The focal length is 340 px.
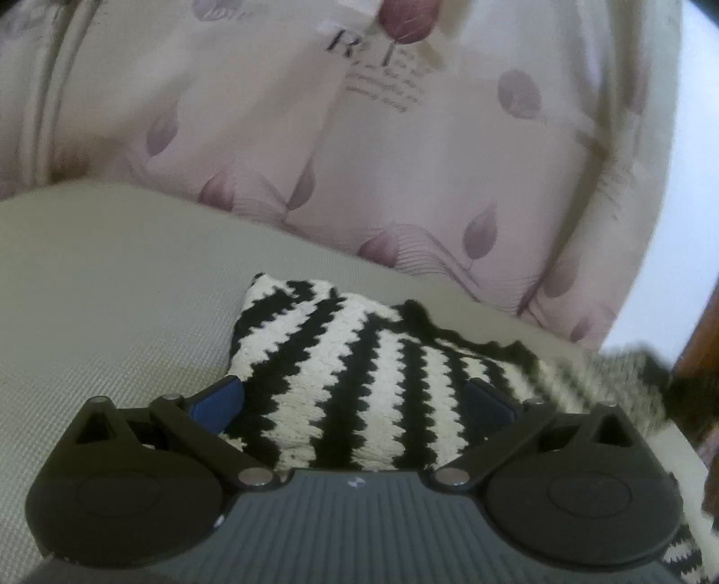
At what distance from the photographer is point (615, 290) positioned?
50.1cm

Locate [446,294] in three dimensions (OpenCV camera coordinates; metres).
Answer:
(0.139, -0.007, 0.491)

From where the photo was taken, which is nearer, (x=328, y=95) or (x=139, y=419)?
(x=139, y=419)

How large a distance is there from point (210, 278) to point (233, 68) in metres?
0.311

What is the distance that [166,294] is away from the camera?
0.223 metres

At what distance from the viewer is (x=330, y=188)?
0.424 meters

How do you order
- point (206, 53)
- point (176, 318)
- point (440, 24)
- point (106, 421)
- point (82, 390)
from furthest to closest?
point (206, 53) > point (440, 24) > point (176, 318) > point (82, 390) > point (106, 421)

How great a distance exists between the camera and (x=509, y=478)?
0.055 metres

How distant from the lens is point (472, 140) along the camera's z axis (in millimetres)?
402

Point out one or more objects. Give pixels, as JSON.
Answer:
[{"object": "black-and-white zigzag-striped knitted garment", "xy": [354, 382]}]

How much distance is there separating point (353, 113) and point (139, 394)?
368mm

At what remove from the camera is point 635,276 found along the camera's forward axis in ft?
1.608

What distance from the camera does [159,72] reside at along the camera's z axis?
13.30 inches

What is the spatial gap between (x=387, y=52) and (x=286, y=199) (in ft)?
0.767

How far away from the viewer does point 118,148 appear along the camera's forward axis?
38.8 cm

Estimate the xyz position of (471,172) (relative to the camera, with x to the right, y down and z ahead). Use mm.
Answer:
(164, -177, 426)

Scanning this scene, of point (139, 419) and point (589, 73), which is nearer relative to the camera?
point (139, 419)

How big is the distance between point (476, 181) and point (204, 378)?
422 mm
